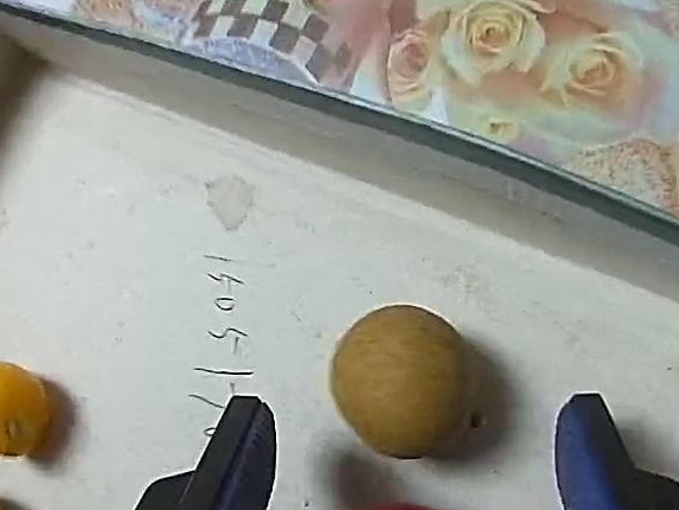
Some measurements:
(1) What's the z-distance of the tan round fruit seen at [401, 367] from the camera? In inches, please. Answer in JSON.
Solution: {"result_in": 4.7}
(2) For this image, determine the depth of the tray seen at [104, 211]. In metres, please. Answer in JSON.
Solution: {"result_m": 0.165}
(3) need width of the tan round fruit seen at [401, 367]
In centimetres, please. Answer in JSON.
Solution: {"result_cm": 2.5}
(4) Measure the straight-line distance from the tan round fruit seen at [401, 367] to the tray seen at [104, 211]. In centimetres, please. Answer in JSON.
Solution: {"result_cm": 9.0}
